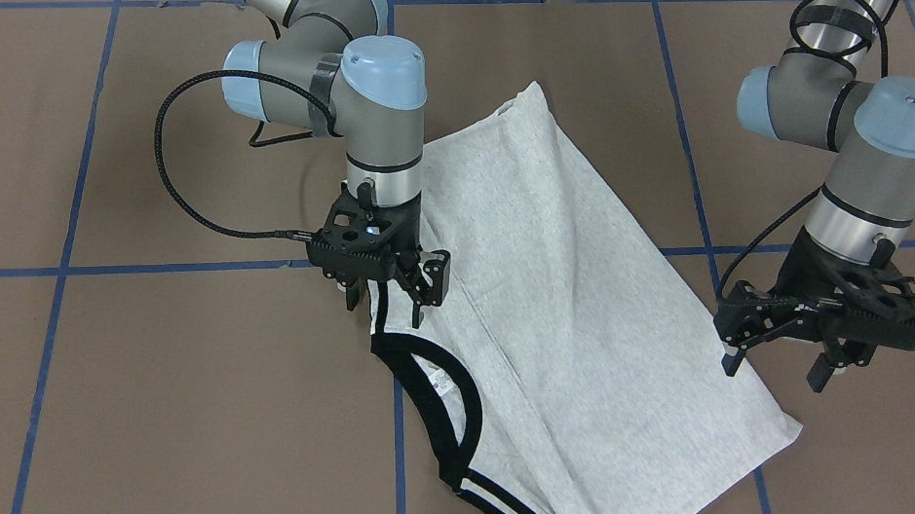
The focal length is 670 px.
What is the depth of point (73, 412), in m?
0.750
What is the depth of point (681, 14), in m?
1.015
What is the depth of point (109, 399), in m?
0.753
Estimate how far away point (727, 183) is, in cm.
89.7
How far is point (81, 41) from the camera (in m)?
0.949
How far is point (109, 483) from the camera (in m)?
0.719
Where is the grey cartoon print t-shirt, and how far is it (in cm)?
(589, 387), 77.0 cm
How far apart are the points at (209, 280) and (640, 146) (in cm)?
58.7
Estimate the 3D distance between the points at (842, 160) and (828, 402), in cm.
35.8
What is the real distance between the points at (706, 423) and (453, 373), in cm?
28.7
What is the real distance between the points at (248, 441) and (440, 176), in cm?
38.4
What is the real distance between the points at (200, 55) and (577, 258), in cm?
58.5
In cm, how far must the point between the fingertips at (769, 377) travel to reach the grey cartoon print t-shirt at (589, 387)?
18.9
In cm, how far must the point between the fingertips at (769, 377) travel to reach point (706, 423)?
9.7
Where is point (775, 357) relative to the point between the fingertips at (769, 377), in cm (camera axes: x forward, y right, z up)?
11.1, 6.1, -1.0
